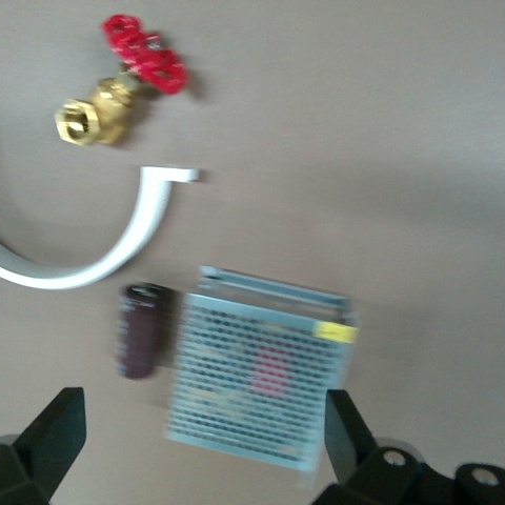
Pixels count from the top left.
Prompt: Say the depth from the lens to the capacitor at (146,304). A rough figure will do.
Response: 27 centimeters.

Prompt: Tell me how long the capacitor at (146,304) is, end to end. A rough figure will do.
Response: 7 centimeters.

